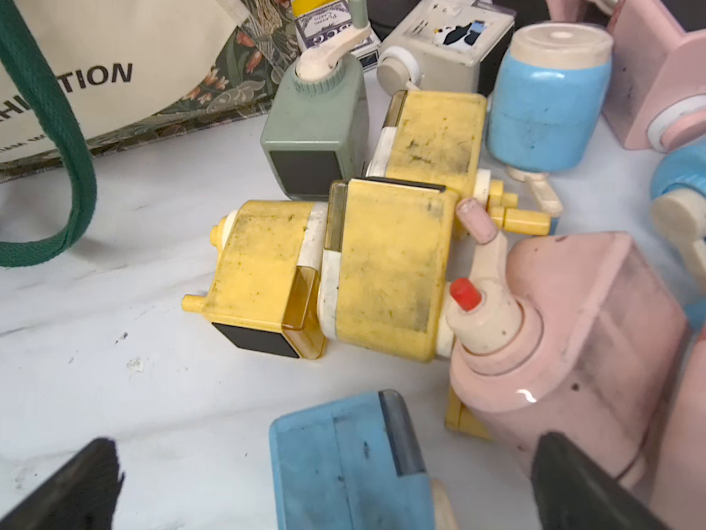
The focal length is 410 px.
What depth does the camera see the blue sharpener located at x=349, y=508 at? Approximately 5.9 inches.
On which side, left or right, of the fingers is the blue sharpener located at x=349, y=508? It's right for the blue sharpener located at x=349, y=508.
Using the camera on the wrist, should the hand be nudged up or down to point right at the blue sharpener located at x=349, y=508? I'd say down.
